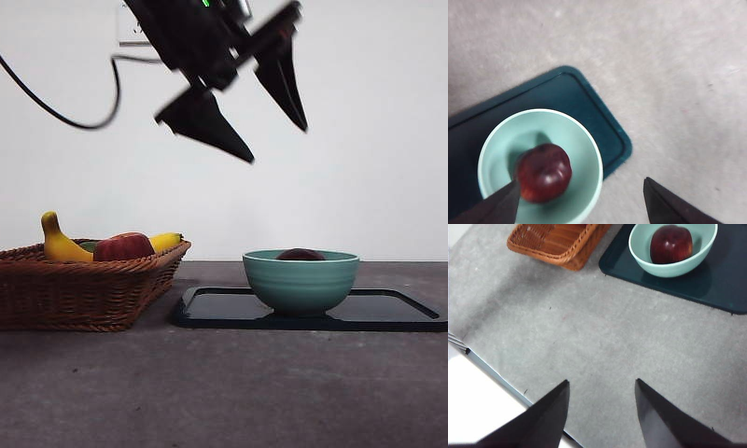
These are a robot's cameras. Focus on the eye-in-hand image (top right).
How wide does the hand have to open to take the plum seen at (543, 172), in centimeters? The plum seen at (543, 172): about 5.3 cm.
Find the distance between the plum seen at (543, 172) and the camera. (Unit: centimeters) Somewhere near 23.0 cm.
